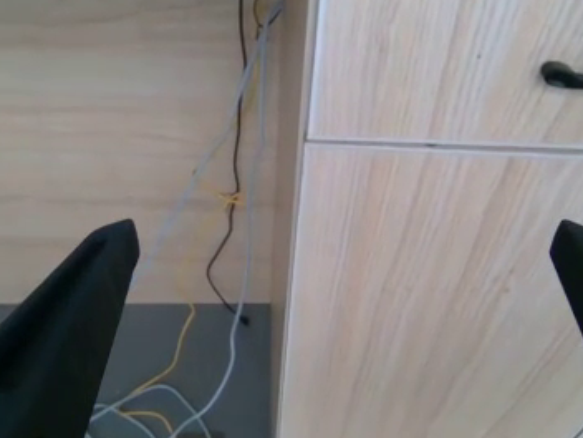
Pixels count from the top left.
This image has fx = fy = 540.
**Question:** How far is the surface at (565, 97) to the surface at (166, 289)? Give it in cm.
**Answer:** 100.9 centimeters.

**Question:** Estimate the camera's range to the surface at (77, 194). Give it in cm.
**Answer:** 108.1 centimeters.

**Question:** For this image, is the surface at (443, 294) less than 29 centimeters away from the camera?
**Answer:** No.

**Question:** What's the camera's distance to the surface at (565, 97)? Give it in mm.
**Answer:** 399 millimeters.

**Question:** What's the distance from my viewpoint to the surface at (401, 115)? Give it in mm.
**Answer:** 405 millimeters.

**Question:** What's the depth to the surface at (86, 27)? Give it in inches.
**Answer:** 34.4 inches.

